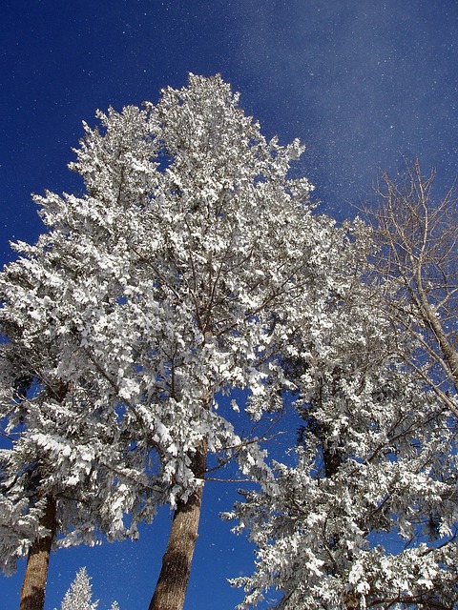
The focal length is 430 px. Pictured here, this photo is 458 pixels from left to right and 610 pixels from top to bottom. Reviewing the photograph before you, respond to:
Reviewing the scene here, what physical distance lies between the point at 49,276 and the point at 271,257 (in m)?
3.92

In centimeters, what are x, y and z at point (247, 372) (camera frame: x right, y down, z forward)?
(31, 111, 714)

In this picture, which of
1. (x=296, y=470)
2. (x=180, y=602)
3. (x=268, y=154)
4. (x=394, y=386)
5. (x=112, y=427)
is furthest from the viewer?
(x=268, y=154)

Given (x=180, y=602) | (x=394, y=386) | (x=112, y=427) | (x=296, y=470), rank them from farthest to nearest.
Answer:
(x=394, y=386) > (x=296, y=470) > (x=112, y=427) > (x=180, y=602)

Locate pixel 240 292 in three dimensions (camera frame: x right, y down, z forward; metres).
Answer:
(0.20, -0.22, 7.35)

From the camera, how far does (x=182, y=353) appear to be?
670 centimetres

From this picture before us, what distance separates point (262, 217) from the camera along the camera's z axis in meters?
8.05

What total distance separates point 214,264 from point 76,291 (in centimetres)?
243

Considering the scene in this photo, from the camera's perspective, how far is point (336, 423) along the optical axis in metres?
9.70

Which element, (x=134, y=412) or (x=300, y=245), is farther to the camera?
(x=300, y=245)

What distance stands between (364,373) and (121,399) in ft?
19.4

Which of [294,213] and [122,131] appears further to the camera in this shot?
[122,131]

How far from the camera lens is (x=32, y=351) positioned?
9.77 metres

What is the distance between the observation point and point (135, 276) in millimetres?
7641

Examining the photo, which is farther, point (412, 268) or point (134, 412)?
point (412, 268)

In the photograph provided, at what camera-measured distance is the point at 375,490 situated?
8.22m

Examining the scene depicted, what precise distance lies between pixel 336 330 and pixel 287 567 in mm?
5574

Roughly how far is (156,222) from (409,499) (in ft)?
23.6

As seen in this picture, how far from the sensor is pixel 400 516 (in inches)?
339

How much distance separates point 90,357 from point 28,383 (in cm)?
549

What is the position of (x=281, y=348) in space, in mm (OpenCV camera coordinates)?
(999, 819, 8141)

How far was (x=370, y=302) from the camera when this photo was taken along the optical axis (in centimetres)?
965

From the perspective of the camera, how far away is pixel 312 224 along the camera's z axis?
8594mm
